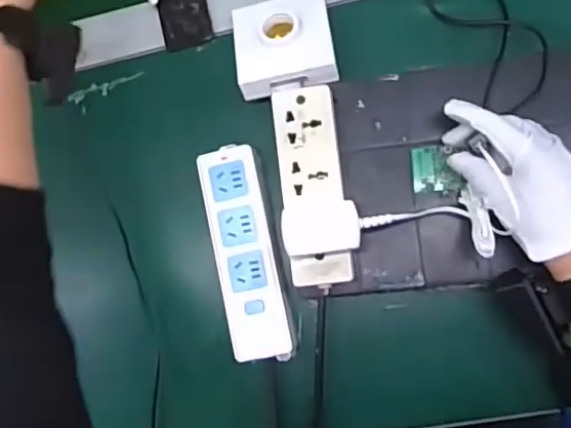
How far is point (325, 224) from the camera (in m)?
0.472
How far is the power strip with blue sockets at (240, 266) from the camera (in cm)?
54.7
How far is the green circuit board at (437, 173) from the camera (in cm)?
52.0
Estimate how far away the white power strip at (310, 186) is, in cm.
51.9
